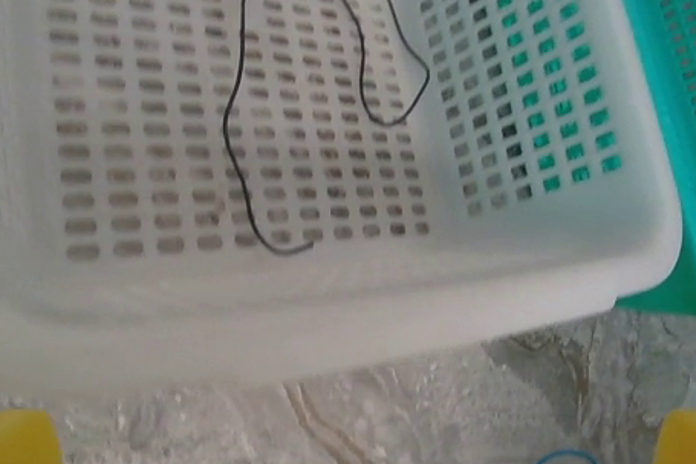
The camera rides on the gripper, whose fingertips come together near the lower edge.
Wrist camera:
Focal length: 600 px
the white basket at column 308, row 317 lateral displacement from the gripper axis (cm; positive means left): 1.1
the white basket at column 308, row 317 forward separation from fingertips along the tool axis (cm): 5.1
